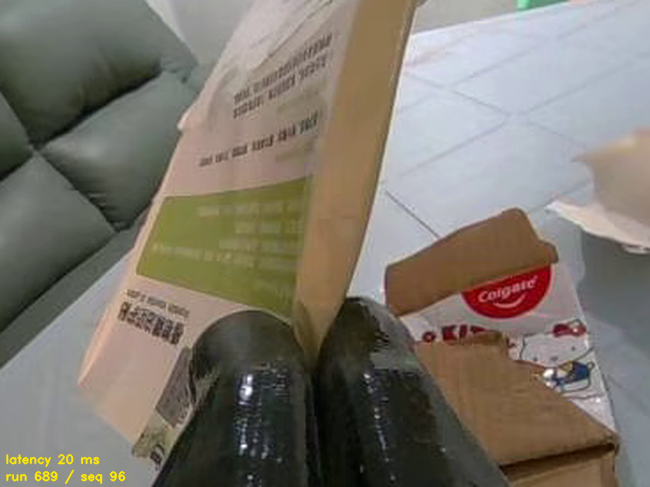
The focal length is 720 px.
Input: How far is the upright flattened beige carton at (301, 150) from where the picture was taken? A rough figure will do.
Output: 11 cm
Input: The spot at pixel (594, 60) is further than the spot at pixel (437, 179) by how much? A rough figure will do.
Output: 11 cm
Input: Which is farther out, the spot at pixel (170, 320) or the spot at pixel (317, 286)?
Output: The spot at pixel (170, 320)
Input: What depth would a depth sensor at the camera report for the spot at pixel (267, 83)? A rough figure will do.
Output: 15 cm
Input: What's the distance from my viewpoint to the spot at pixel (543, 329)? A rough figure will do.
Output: 26 cm
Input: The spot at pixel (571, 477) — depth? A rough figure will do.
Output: 20 cm
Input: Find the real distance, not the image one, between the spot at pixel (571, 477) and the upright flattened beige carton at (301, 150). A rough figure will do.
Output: 14 cm
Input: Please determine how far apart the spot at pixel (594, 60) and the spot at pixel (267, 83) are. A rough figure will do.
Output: 48 cm
